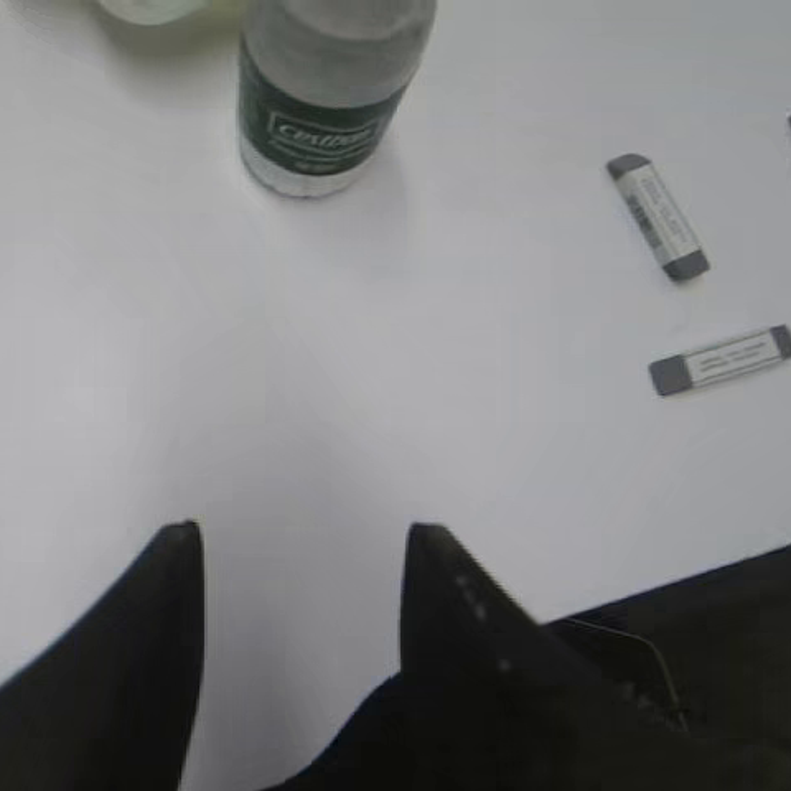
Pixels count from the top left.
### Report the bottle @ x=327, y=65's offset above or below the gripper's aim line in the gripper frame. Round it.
up 3 inches

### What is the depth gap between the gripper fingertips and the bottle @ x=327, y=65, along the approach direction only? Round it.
7 inches

